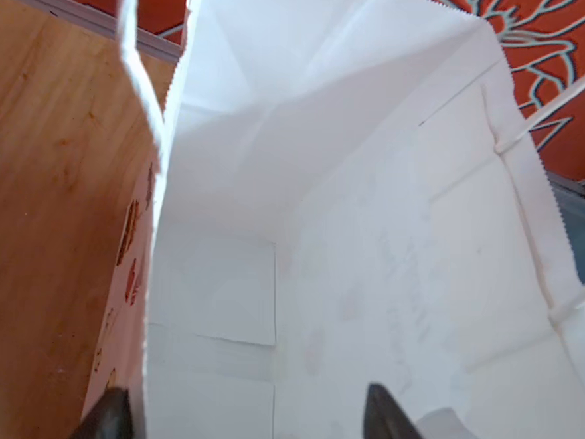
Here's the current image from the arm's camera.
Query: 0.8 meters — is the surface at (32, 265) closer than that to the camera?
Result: yes
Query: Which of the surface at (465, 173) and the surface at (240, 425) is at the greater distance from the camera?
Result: the surface at (240, 425)
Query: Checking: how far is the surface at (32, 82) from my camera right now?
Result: 0.391 meters
